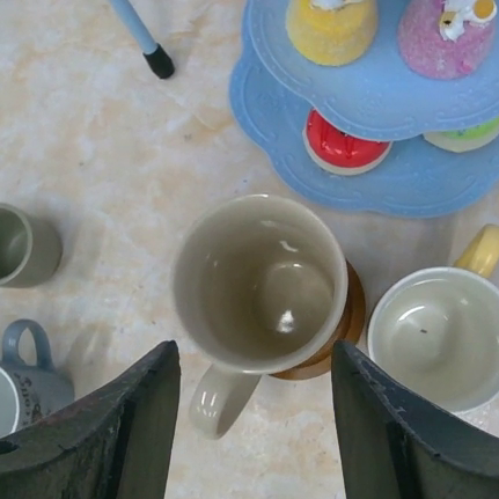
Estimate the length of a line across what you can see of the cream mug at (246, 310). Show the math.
Actual size ≈ 8.8 cm
Opposite edges: (185, 238), (295, 366)
Apparent size = √((295 − 185)² + (366 − 238)²) = 169 px
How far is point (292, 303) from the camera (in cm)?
39.2
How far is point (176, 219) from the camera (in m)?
0.424
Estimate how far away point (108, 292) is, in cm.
42.5
